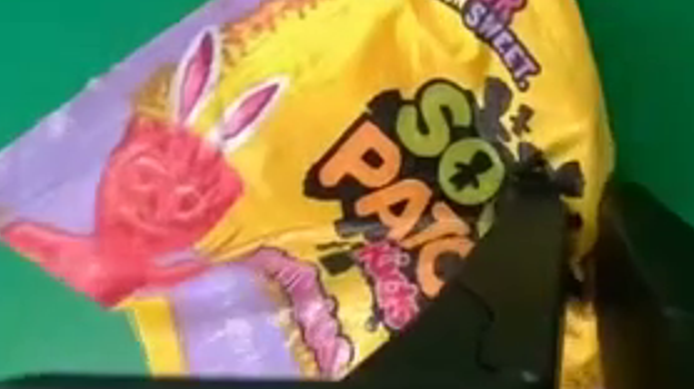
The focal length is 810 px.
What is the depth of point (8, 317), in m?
0.134
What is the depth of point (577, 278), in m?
0.093
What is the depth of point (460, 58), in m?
0.107
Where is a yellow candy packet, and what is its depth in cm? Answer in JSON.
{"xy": [250, 188], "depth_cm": 11.1}
